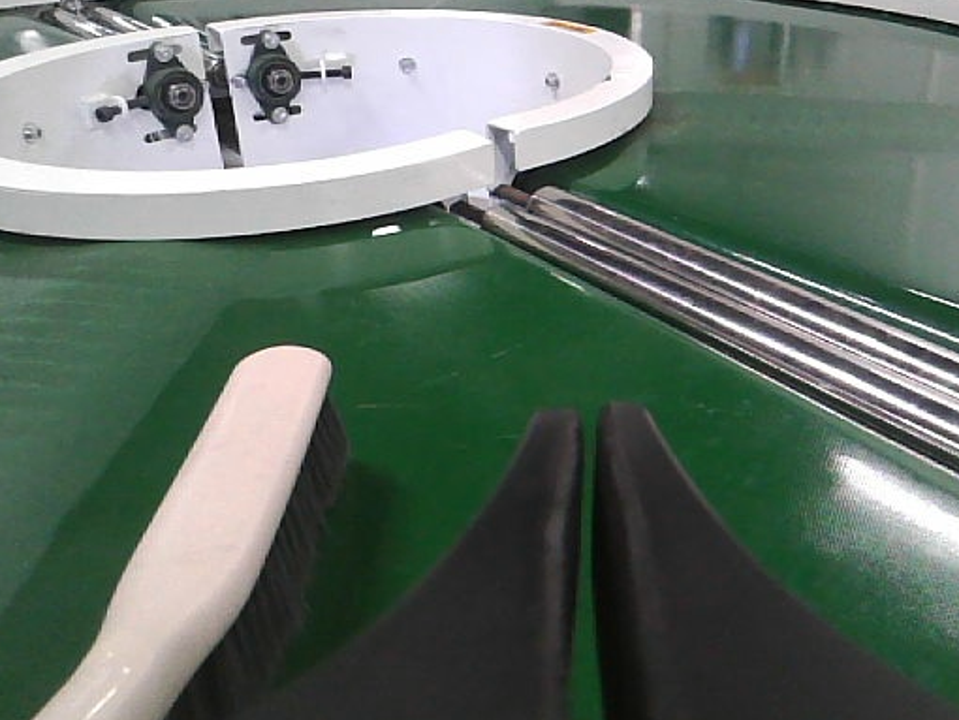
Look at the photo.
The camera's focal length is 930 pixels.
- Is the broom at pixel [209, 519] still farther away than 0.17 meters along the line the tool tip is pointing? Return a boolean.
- False
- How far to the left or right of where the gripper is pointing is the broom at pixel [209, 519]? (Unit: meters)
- Just about 0.109 meters to the left.
